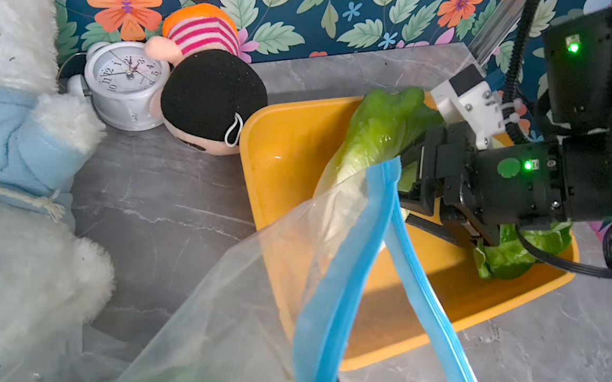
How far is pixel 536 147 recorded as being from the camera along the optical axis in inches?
8.78

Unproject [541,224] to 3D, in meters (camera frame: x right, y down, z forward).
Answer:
(0.158, 0.021, 0.227)

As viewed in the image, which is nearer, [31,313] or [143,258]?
[31,313]

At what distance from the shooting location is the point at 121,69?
0.376 metres

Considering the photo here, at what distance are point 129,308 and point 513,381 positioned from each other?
40.2 cm

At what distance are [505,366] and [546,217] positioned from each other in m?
0.238

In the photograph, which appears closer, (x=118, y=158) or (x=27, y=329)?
(x=27, y=329)

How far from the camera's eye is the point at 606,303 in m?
0.451

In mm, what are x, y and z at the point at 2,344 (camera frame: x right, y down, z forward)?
(-201, 96, 244)

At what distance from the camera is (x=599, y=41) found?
0.580ft

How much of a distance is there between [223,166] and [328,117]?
0.130m

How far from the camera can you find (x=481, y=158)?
246 mm

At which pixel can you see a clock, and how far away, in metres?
(123, 83), 0.369 metres

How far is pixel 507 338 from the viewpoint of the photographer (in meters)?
0.395

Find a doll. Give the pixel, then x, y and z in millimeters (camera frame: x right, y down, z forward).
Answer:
[211, 102], at (-89, -79, 340)

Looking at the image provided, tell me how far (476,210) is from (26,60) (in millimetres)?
374

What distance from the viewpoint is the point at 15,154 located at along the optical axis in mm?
261

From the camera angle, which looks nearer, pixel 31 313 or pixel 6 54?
pixel 31 313

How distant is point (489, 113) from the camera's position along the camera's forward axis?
26.5cm
